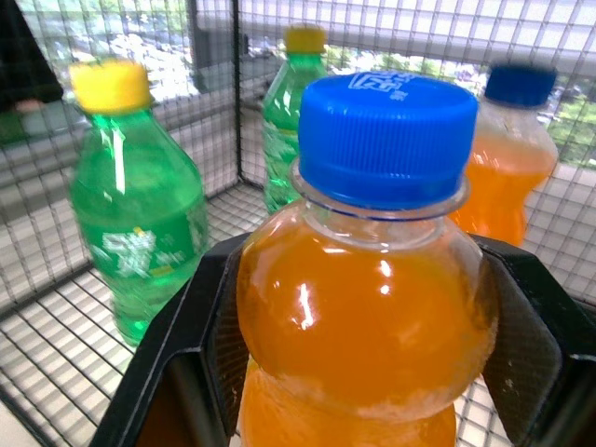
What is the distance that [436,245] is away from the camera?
69mm

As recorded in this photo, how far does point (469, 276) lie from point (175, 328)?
56 millimetres

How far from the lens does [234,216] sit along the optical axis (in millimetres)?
353

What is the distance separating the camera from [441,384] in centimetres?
6.8

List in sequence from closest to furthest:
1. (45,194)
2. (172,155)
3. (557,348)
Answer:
(557,348) → (172,155) → (45,194)

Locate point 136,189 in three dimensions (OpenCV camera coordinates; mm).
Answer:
(-69, -14, 161)

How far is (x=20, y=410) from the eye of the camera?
0.617 ft

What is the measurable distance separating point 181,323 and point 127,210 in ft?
0.370

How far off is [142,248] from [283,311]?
0.408ft

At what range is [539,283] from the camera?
0.222 feet

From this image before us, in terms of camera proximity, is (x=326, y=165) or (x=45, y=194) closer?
(x=326, y=165)

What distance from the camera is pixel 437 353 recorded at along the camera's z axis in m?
0.067

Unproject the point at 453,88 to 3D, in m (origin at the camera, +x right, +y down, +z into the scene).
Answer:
(0.028, -0.024, 0.064)

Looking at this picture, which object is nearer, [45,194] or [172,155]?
[172,155]

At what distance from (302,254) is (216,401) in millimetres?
31

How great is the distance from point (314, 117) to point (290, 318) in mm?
36

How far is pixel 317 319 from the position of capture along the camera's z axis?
6.7cm

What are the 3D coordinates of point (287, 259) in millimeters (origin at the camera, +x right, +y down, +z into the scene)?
(-1, 7, 71)

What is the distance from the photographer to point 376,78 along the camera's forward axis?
68 mm

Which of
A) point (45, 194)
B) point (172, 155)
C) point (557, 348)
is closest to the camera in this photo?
point (557, 348)

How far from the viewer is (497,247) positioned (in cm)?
7.9

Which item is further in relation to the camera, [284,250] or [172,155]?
[172,155]

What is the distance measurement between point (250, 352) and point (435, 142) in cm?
5.5
